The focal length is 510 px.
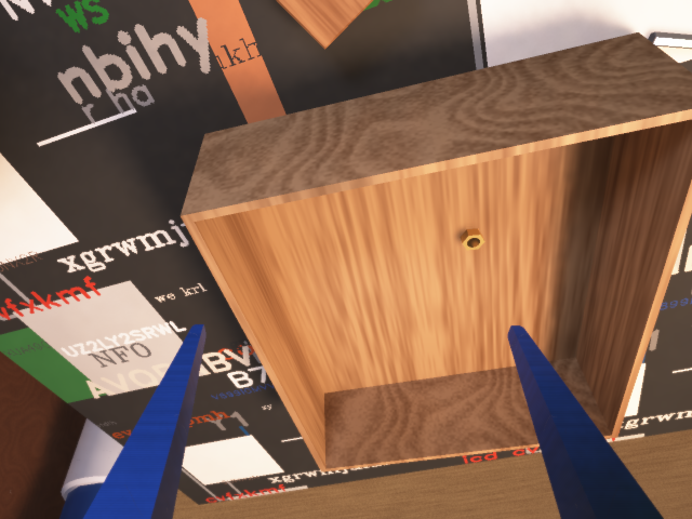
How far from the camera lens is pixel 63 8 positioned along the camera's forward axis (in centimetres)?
17.7

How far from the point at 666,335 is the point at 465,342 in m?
0.13

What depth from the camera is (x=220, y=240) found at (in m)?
0.20

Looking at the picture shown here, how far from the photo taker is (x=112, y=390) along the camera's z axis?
34.5 cm

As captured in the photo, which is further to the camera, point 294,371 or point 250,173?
point 294,371

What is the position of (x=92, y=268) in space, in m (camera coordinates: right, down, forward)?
(-0.136, 0.005, 0.265)

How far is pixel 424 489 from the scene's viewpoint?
95.71 inches

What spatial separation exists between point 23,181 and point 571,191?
25.4cm

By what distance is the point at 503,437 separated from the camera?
30.8 cm

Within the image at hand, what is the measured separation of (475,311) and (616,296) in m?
0.07

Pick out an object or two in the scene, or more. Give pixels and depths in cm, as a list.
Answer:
- nut (475,242): 25.9 cm
- bin (399,269): 27.3 cm

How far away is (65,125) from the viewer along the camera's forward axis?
208mm

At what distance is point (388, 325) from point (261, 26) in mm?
182

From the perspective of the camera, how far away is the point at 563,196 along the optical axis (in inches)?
9.64

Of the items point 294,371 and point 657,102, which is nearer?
point 657,102

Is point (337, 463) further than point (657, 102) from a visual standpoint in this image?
Yes

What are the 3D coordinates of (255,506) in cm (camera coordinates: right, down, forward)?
(-45.2, 123.3, 250.9)

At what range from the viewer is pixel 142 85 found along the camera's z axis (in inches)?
7.82
